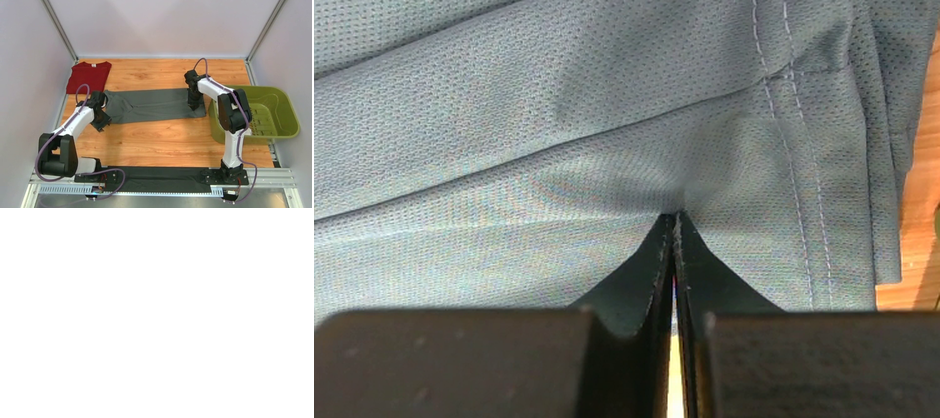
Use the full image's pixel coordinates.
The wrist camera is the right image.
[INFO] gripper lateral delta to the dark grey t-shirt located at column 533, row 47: left by 3 centimeters
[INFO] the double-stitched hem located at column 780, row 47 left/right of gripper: right
